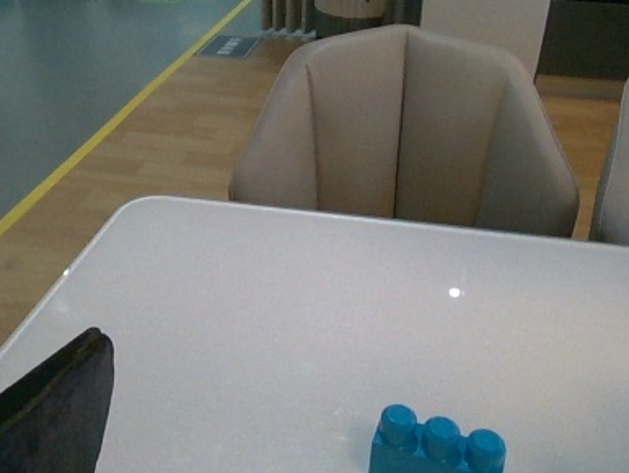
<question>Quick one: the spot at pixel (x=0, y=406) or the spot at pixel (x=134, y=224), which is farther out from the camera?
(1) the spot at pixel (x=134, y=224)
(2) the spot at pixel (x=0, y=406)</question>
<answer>1</answer>
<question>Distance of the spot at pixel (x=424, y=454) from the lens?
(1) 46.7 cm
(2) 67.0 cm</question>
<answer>1</answer>
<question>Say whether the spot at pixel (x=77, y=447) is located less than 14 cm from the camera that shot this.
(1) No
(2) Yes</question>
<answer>2</answer>
